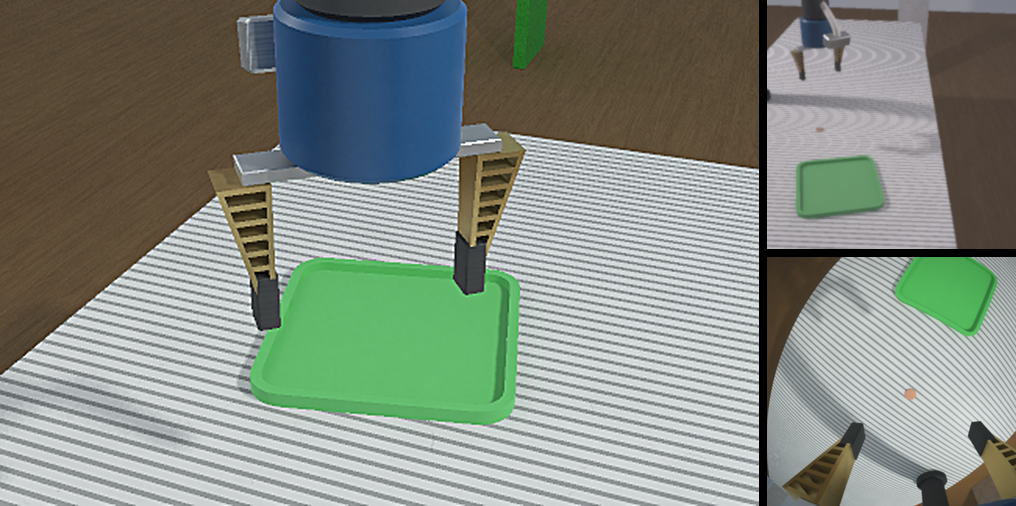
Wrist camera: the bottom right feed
- the coin vs the tray closer to fingers: the coin
